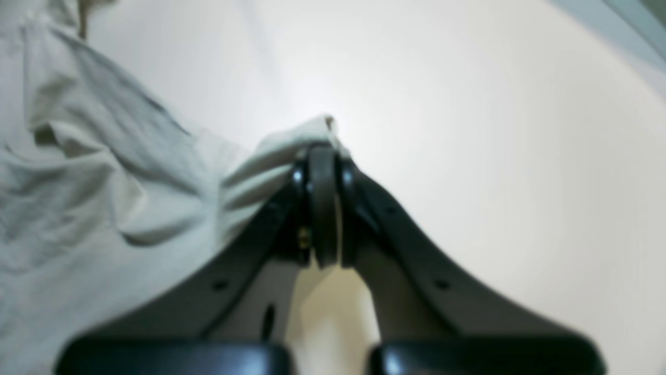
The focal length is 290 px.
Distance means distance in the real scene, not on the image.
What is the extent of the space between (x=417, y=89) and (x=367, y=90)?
0.045 meters

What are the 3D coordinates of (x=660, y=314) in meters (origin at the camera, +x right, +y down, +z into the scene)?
(0.254, 0.099, 0.215)

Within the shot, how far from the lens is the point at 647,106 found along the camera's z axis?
0.254 meters

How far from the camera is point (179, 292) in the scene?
0.185ft

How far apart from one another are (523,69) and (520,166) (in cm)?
9.6

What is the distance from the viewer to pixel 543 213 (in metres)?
0.231

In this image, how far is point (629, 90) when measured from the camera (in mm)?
257

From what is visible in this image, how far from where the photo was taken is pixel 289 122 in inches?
9.76

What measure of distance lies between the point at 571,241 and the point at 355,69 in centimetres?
23.1

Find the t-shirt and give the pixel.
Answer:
[103,172]

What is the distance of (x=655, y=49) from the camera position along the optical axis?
26.8 centimetres

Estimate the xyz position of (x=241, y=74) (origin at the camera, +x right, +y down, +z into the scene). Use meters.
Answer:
(-0.085, -0.103, 0.259)

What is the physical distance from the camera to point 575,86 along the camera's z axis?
0.258m

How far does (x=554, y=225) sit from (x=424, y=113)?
13.9cm

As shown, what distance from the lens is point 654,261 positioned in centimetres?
22.4
